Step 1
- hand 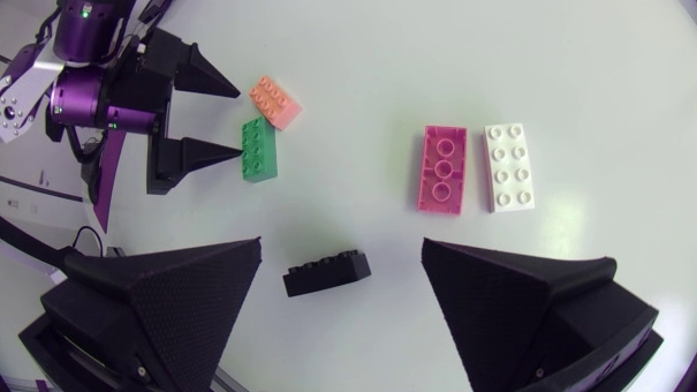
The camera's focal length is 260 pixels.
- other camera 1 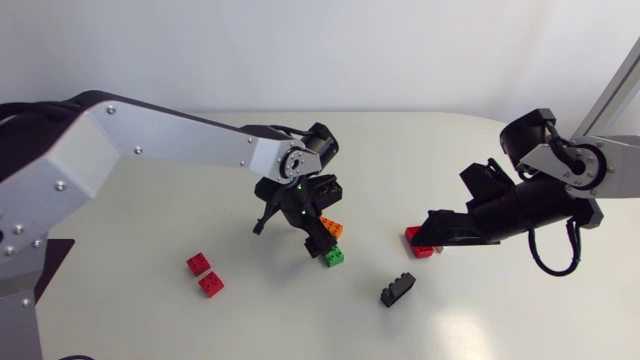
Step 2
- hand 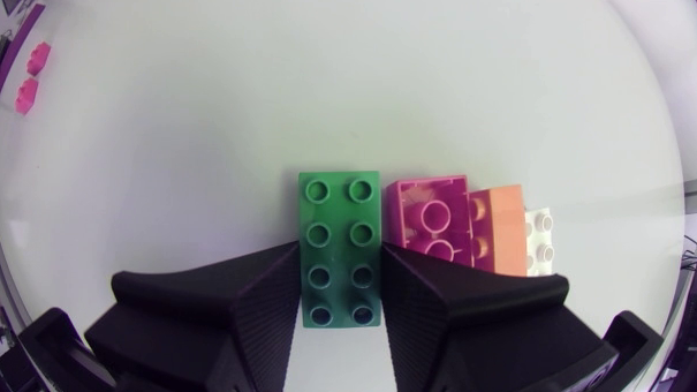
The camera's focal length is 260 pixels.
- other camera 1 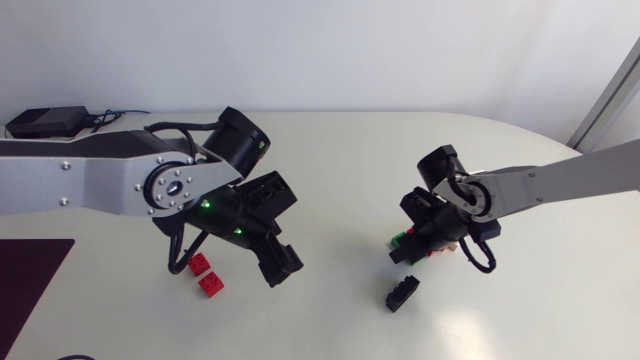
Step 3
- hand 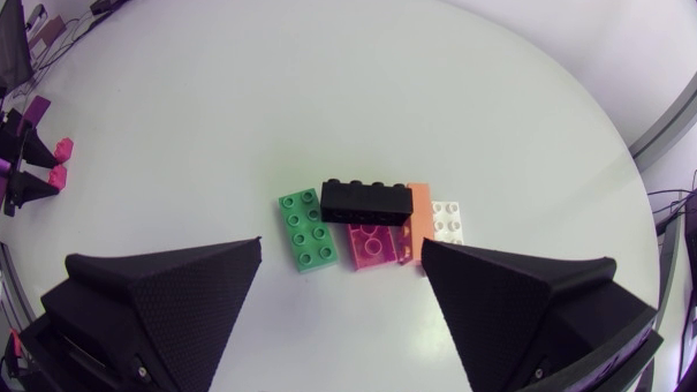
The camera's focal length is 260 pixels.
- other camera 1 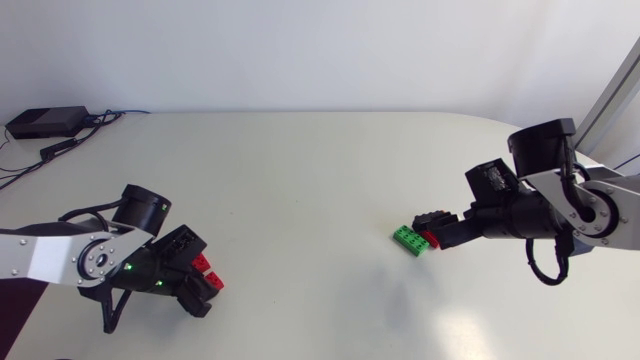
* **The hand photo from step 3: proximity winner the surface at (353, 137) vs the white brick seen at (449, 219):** The white brick seen at (449, 219).
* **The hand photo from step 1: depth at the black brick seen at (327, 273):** 7.4 inches.
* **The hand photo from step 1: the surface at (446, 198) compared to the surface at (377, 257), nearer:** The surface at (446, 198).
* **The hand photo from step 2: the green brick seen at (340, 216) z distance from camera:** 3.9 inches.
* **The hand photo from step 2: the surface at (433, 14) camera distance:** 5.2 inches.
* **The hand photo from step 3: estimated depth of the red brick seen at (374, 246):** 7.9 inches.
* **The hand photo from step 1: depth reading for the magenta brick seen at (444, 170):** 7.1 inches.
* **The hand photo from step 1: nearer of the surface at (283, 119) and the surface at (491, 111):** The surface at (491, 111).
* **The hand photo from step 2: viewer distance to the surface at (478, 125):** 5.0 inches.
